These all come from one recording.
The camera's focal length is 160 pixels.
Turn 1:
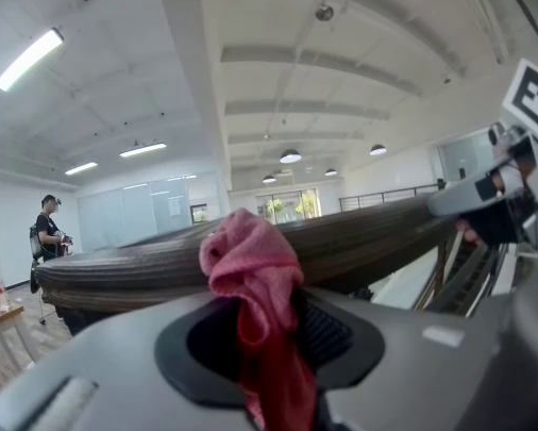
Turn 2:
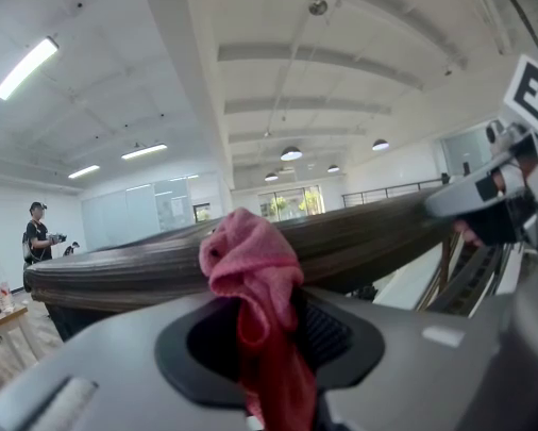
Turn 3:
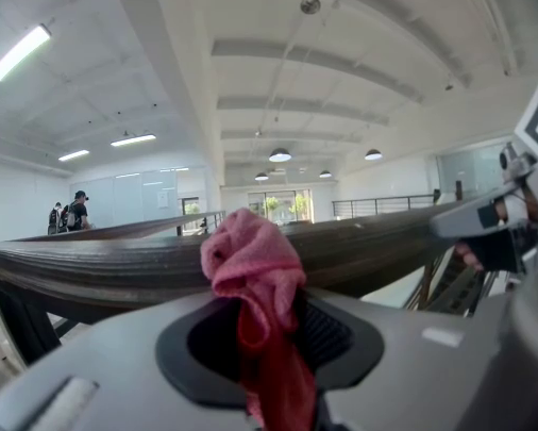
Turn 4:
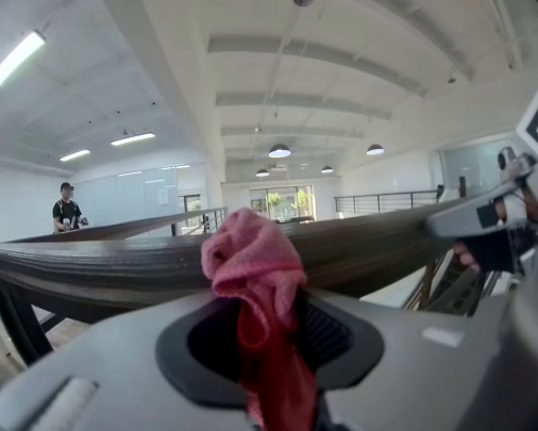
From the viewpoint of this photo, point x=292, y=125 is 483 centimetres away.
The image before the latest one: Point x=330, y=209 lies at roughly 696 centimetres from the camera.
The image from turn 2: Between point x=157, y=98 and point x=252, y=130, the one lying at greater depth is point x=252, y=130.
